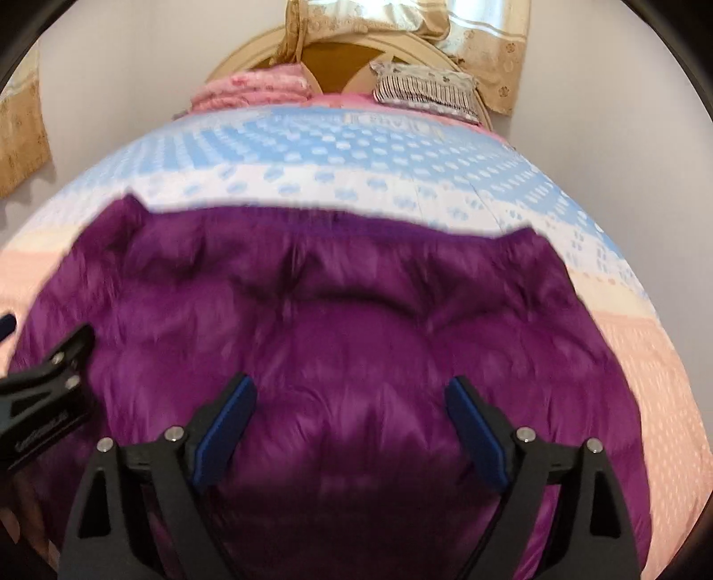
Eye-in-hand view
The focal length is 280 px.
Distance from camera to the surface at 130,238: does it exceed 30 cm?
no
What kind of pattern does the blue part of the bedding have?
Pale spots
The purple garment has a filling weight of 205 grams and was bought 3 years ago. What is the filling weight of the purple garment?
The filling weight of the purple garment is 205 grams.
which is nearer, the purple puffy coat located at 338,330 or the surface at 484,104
the purple puffy coat located at 338,330
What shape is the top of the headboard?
The top of the headboard is a rounded arch.
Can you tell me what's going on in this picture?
A gripper with two dark jaws is in front of a puffy purple garment spread out on a bed, with pillows, a headboard and curtains behind it.
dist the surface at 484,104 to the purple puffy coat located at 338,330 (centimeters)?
around 174.4 cm
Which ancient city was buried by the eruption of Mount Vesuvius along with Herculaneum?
Pompeii
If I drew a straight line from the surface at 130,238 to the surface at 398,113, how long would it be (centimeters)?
around 105.5 cm
